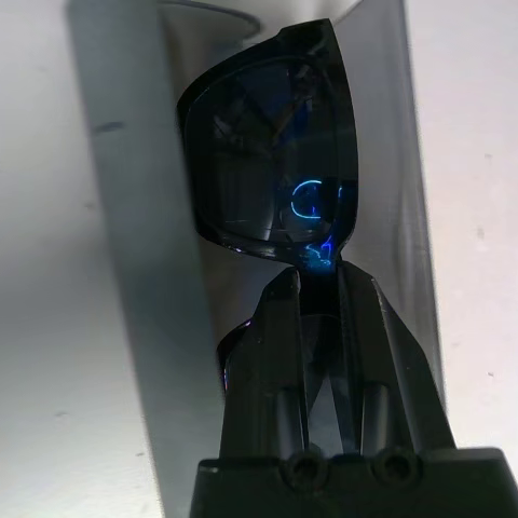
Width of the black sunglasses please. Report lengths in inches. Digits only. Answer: 2.0
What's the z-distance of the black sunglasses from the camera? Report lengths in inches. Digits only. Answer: 4.8
